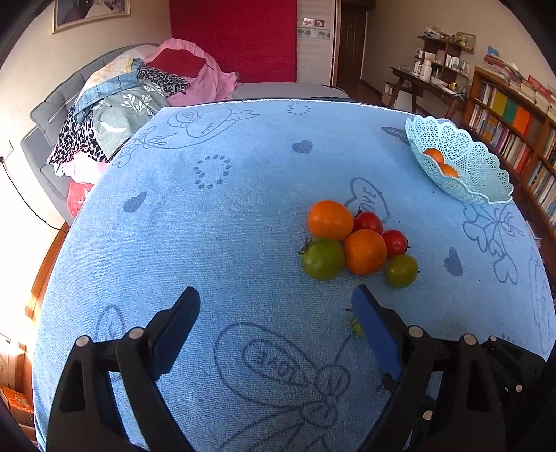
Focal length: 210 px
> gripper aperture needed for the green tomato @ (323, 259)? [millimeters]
It's about 34 mm across.
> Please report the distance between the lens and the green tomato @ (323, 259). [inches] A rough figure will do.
I'd estimate 6 in.
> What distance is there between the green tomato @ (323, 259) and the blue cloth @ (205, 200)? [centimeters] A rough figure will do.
Roughly 14 cm.
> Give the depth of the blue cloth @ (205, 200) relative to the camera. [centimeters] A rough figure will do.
Maybe 23 cm.
